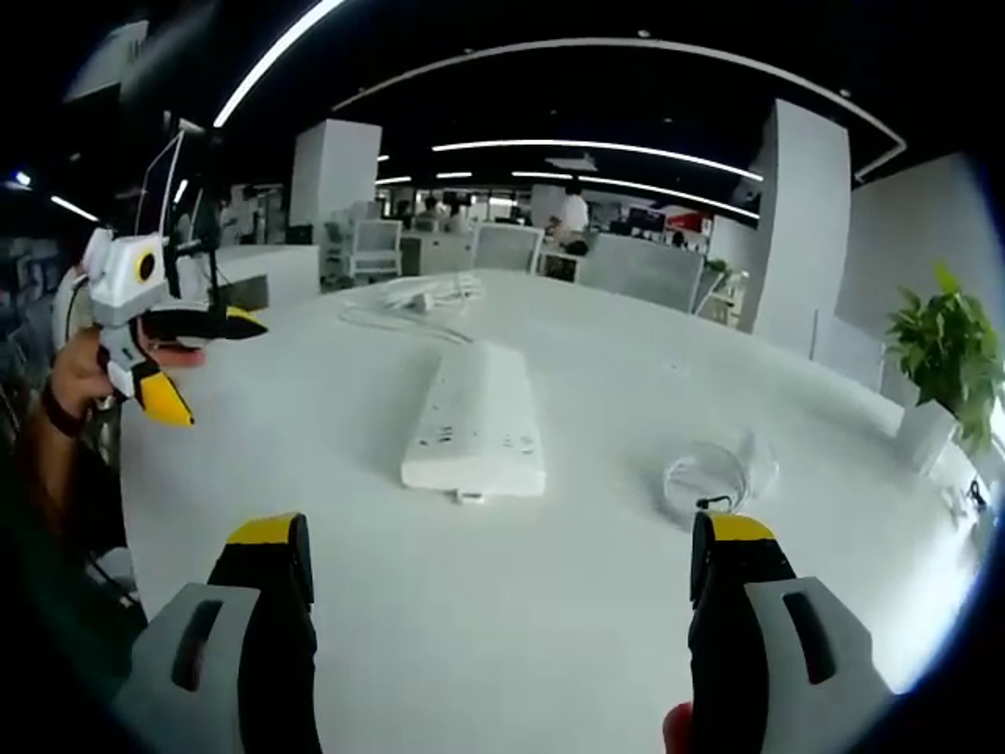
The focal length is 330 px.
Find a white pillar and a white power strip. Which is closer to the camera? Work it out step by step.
White pillar: pixel (336, 156), depth ≈ 351.2 cm
White power strip: pixel (476, 443), depth ≈ 20.4 cm
Comparison: 20.4 < 351.2
Answer: white power strip
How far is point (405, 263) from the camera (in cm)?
302.7
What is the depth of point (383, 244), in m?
2.781
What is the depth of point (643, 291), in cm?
116.7
